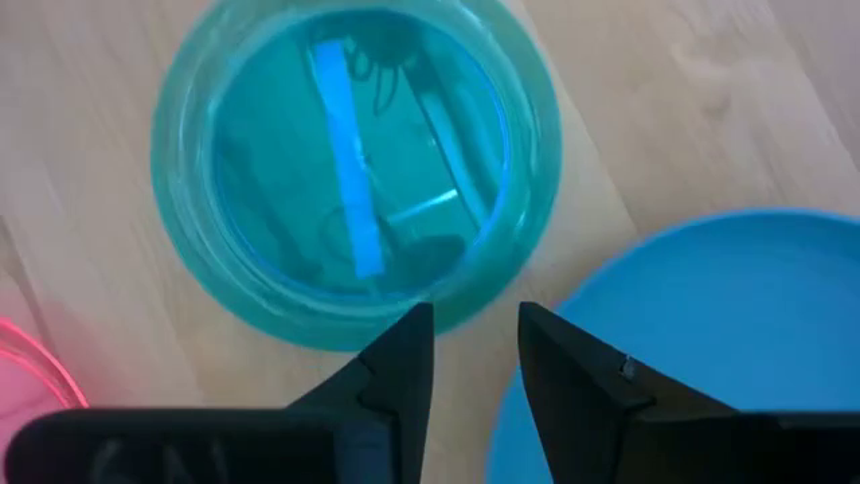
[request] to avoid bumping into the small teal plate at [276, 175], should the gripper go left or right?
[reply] right
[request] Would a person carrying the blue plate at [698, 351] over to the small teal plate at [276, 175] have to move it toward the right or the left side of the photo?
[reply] left
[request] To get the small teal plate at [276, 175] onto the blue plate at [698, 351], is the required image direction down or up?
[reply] down
